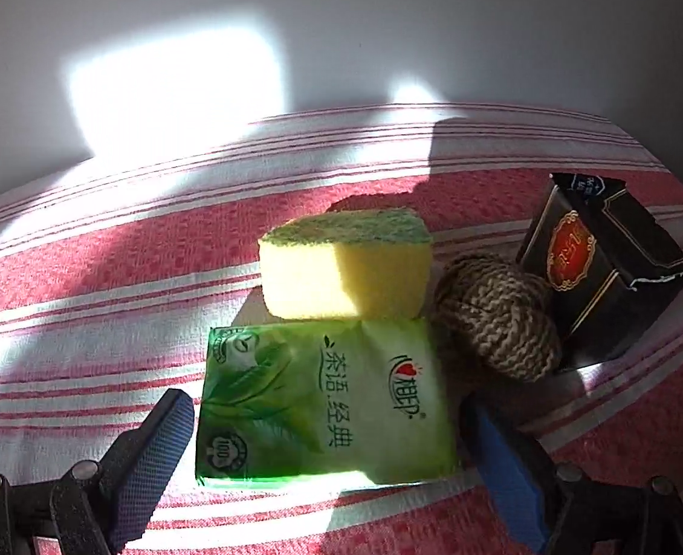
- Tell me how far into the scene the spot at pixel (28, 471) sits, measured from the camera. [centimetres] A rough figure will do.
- 9 centimetres
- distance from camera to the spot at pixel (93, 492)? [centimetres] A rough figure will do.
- 6 centimetres
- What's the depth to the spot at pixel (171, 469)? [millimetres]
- 87 millimetres
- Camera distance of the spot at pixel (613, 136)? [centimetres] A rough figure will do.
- 32 centimetres
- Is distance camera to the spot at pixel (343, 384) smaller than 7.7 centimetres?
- no
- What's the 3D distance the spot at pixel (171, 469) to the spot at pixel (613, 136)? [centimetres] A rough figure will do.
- 48 centimetres
